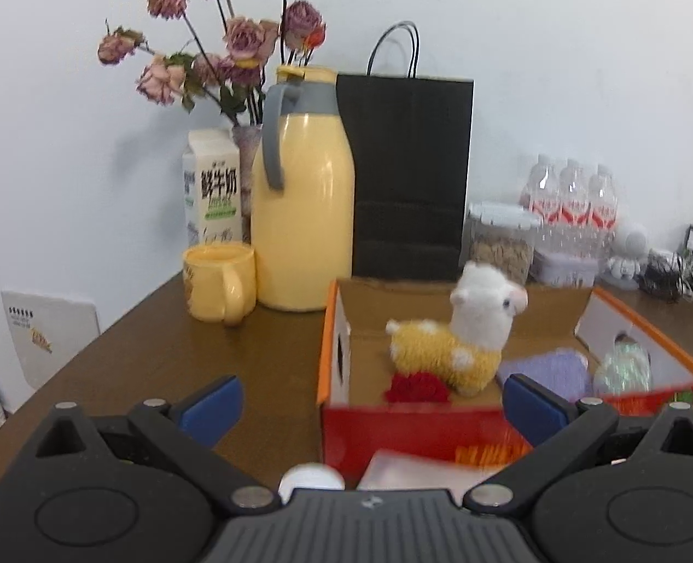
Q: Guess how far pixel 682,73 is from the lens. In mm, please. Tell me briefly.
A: Roughly 556 mm.
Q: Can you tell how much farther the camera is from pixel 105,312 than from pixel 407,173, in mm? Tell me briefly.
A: 273 mm, approximately.
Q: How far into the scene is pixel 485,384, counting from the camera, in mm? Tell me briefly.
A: Roughly 348 mm from the viewpoint.
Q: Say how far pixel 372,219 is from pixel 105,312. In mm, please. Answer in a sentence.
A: The distance is about 700 mm.
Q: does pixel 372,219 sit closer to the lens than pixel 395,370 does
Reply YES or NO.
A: NO
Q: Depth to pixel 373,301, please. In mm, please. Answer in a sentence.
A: I'd say 452 mm.
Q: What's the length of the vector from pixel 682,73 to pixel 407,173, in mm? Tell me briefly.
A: Somewhere around 670 mm.
